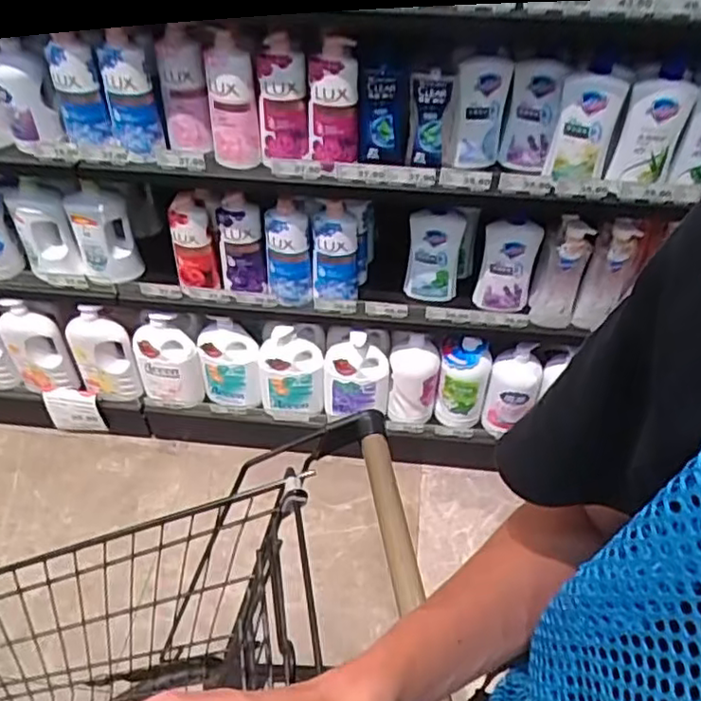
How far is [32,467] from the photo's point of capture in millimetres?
1701

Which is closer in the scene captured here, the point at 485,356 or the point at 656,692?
the point at 656,692

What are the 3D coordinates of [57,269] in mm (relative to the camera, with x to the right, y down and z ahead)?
(-650, -179, 1445)

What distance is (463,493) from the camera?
1.669 meters

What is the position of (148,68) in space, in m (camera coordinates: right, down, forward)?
(-0.338, -0.471, 1.090)

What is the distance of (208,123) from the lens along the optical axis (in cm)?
115.7

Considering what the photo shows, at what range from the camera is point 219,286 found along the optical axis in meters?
1.444

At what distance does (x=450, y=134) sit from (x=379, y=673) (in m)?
1.078

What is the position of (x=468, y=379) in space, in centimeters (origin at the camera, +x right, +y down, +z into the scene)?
(27.6, 6.8, 152.6)

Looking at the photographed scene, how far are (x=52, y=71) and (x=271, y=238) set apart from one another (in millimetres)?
474

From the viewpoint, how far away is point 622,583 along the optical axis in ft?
0.833

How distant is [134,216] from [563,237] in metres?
0.914

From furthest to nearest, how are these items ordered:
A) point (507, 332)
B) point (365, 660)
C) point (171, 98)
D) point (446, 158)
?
1. point (507, 332)
2. point (446, 158)
3. point (171, 98)
4. point (365, 660)

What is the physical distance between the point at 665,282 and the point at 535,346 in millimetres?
1296

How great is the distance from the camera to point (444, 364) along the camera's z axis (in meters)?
1.508

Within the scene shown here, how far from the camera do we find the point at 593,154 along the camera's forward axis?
1154mm

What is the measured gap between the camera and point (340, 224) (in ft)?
4.330

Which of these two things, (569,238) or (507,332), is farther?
(507,332)

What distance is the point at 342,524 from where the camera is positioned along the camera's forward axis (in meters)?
1.598

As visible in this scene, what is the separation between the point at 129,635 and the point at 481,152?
1019 millimetres

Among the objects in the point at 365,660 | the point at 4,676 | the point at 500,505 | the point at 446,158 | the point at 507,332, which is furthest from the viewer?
the point at 500,505

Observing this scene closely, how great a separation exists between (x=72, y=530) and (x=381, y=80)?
3.889 ft

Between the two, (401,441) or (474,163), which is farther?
(401,441)
